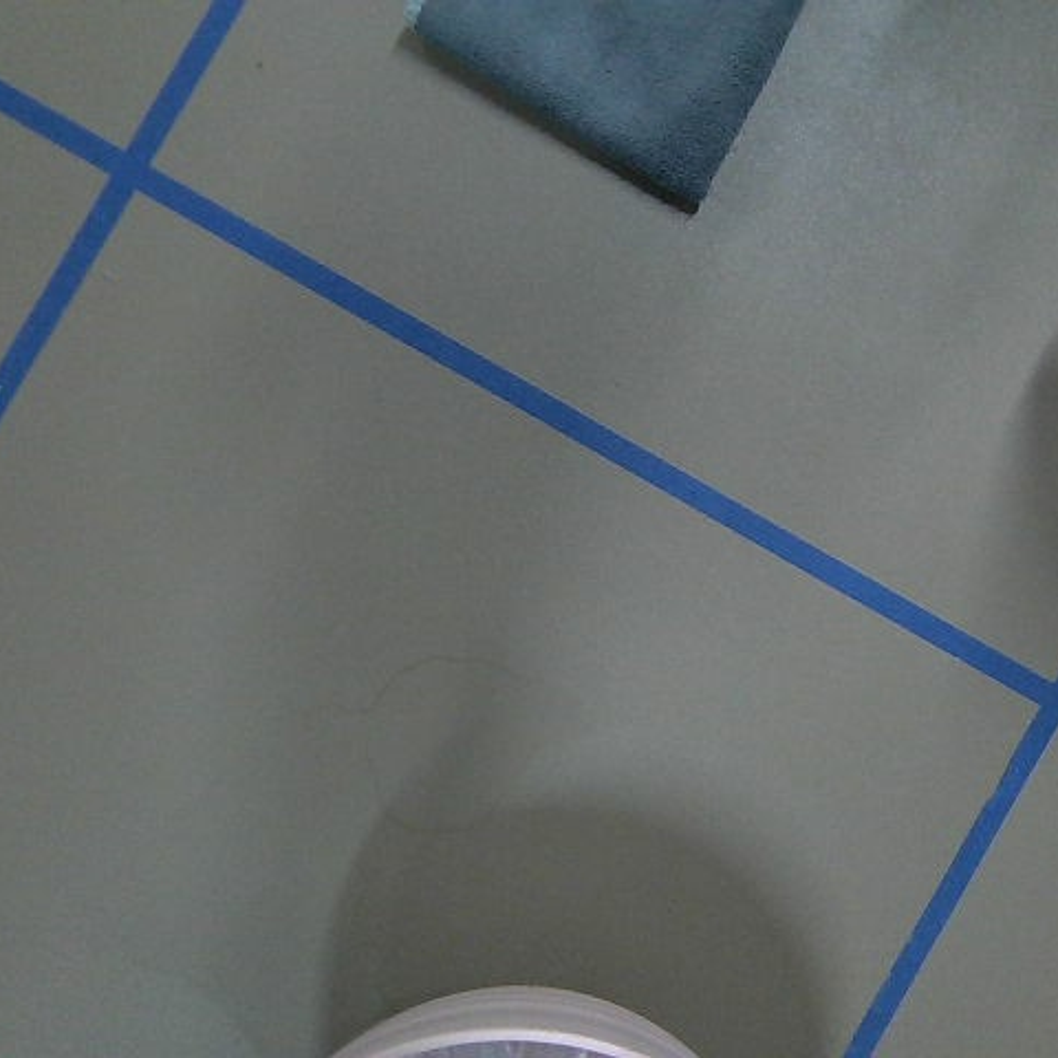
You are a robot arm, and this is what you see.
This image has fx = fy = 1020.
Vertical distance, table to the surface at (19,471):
0.0 cm
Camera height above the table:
38.3 cm
